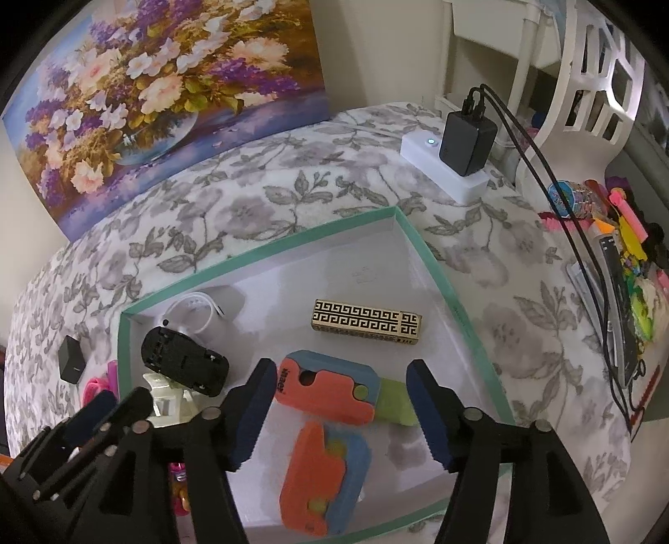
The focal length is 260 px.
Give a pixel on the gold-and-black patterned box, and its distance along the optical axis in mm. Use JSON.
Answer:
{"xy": [365, 321], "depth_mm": 184}

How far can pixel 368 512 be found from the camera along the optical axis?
0.136m

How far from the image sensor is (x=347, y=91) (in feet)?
1.252

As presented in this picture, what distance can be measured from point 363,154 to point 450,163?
11.6 cm

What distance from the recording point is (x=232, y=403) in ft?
0.251

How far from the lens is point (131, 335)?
0.196m

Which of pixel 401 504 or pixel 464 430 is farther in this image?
pixel 401 504

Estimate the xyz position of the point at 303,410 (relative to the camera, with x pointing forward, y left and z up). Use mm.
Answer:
(160, 24, -78)

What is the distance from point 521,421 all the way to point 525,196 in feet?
0.920

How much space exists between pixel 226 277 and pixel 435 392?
19.7 cm

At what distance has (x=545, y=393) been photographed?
15.9 centimetres

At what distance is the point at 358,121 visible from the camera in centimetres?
34.6

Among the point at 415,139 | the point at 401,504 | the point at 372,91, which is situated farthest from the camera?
the point at 372,91

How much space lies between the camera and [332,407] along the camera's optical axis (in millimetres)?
154

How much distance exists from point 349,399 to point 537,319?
188 millimetres

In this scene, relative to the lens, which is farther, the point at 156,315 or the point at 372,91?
the point at 372,91

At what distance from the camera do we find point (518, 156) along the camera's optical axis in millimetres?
319

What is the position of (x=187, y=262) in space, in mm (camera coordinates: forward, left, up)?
(242, 164, 35)
